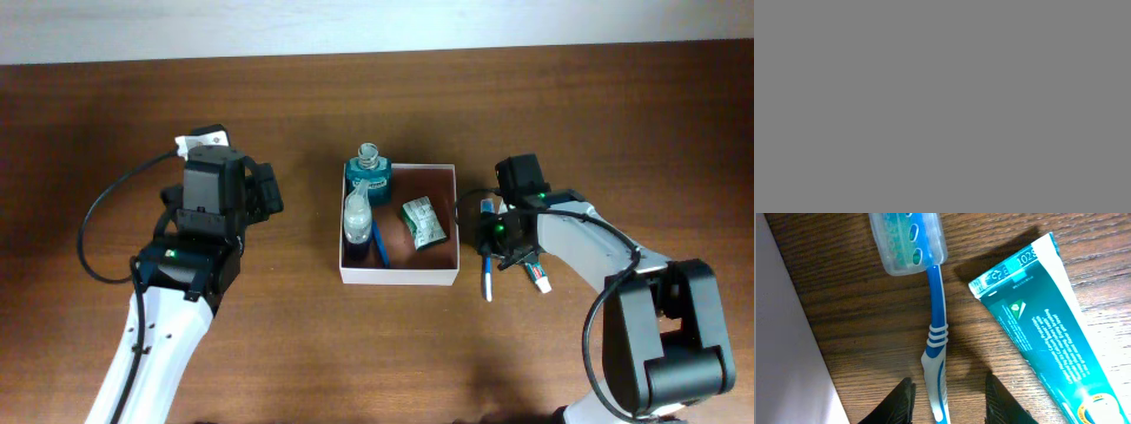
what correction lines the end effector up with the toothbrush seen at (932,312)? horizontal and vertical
Left: 0.4 cm, up: 3.7 cm.
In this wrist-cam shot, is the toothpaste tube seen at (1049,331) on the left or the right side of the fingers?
Right.
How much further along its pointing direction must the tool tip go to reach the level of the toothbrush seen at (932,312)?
0.7 cm.
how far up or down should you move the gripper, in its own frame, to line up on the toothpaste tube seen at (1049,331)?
Up: 3.8 cm.
